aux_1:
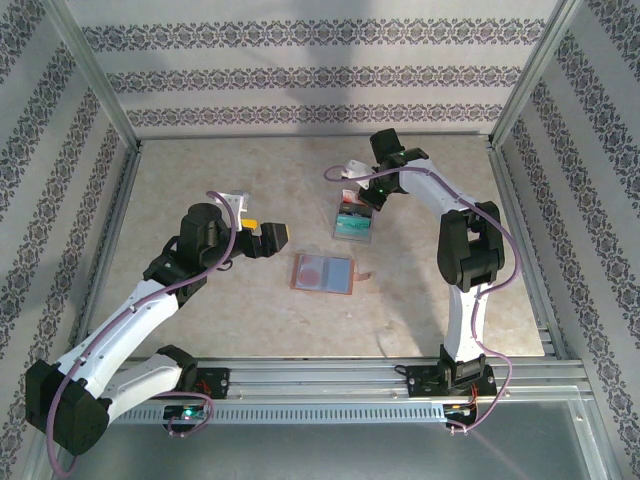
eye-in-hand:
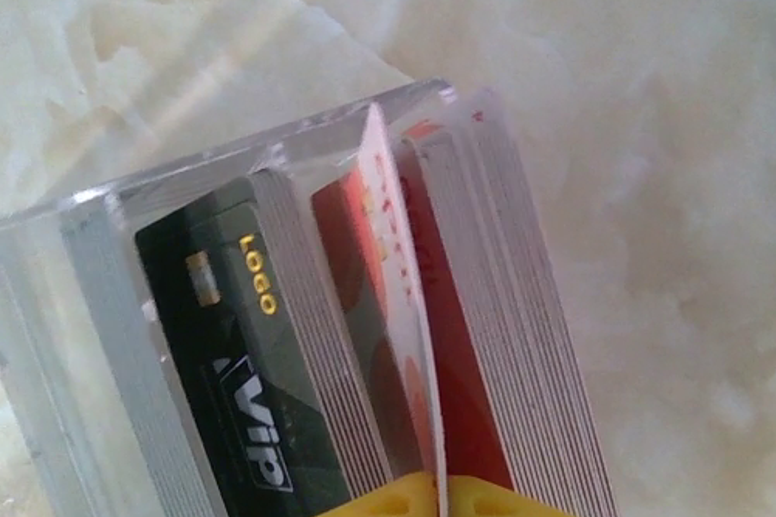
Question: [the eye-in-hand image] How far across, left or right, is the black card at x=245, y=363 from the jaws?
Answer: The lateral shift required before the jaws line up with the black card at x=245, y=363 is 1.5 inches to the left.

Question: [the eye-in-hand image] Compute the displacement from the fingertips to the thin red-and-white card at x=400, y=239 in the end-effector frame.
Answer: The displacement from the fingertips to the thin red-and-white card at x=400, y=239 in the end-effector frame is 0.3 inches to the left, 1.5 inches up and 0.7 inches forward.

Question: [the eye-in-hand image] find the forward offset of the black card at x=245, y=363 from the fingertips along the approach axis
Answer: In the gripper's forward direction, the gap from the tips to the black card at x=245, y=363 measures 1.1 inches.

